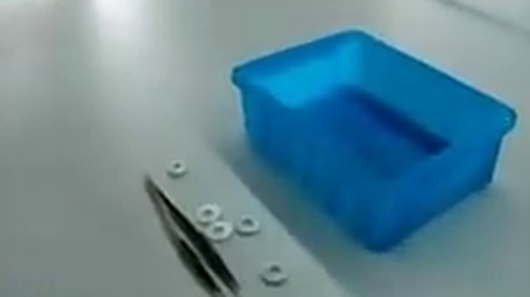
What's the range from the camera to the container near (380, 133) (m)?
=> 0.369 m
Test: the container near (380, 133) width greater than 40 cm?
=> no
